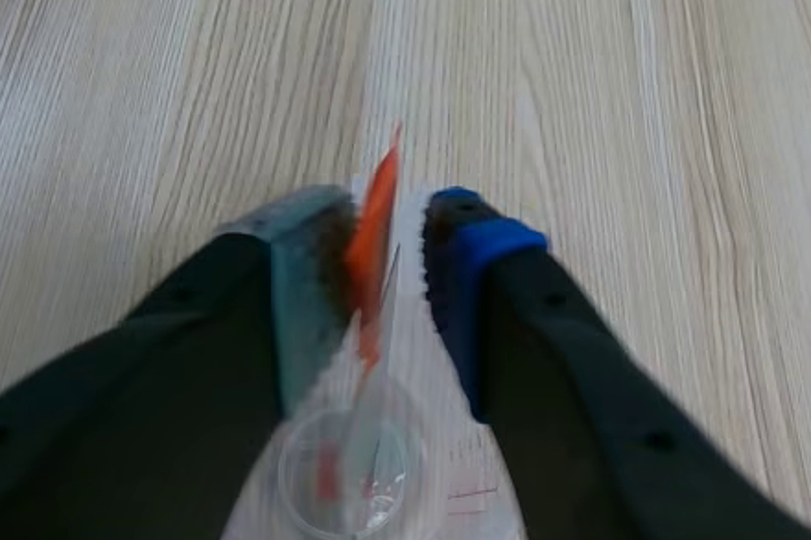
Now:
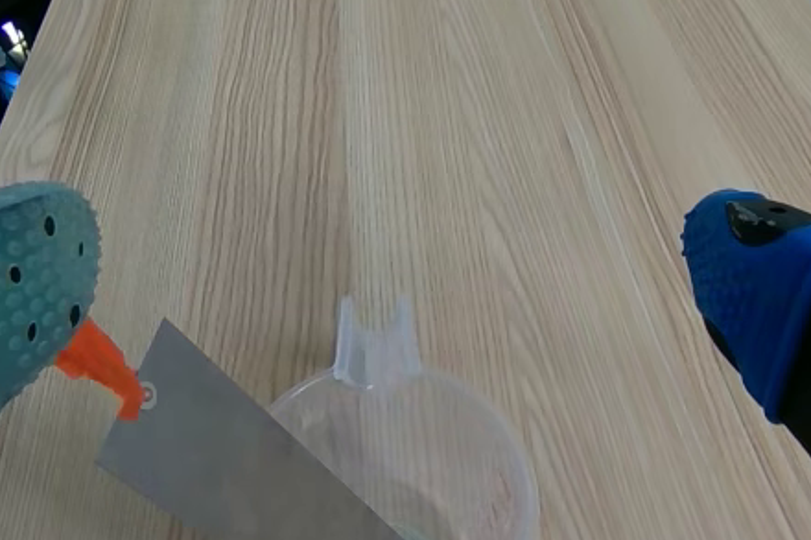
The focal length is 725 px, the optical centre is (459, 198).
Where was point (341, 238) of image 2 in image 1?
[355, 78]
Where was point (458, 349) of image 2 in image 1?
hidden
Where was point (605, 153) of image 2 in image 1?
[668, 32]
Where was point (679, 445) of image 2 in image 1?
[676, 376]
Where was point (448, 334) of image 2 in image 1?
hidden
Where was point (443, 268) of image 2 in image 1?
[463, 134]
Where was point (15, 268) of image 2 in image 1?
on the gripper
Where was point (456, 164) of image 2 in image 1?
[498, 12]
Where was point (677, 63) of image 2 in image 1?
out of view
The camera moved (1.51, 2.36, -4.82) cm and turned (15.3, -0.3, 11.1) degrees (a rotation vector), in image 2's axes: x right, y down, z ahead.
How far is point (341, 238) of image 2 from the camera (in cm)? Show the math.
In image 1: (355, 78)
Lens distortion: small
Without the rotation = (355, 78) rotated by (-15.3, 0.3, -11.1) degrees = (357, 294)
Parallax in y = 294 - 238 = 56 px
Pixels from centre = 294 - 198 = 96 px
Depth = (focal length × move down - pixels from centre × move ahead) / parallax = (725 × 2.36 - 96 × (-4.82)) / 56 = (1711 - (-462.72)) / 56 = 2173.72 / 56 = 38.8 cm
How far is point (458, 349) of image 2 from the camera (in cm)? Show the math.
In image 1: hidden, so can't triangulate
Depth ≈ 35.4 cm
